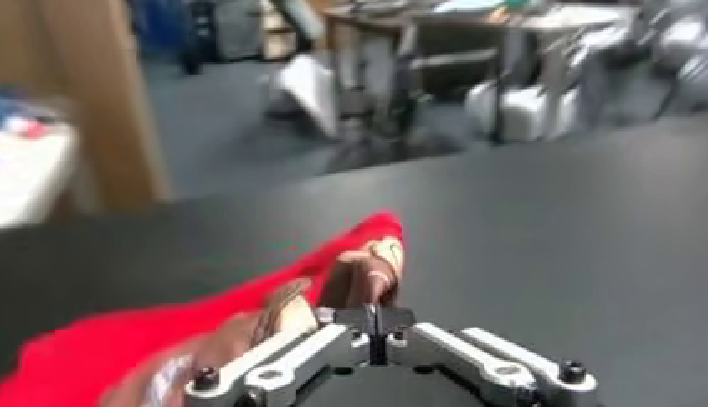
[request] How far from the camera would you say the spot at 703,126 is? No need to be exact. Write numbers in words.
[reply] seventy centimetres
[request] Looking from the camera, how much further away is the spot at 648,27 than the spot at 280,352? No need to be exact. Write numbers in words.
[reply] one hundred forty-one centimetres
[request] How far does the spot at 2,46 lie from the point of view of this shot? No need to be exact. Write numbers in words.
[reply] one hundred twenty centimetres
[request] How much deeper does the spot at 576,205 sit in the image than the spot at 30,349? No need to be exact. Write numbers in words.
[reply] sixteen centimetres
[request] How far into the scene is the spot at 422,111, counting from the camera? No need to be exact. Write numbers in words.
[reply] three hundred sixty-four centimetres
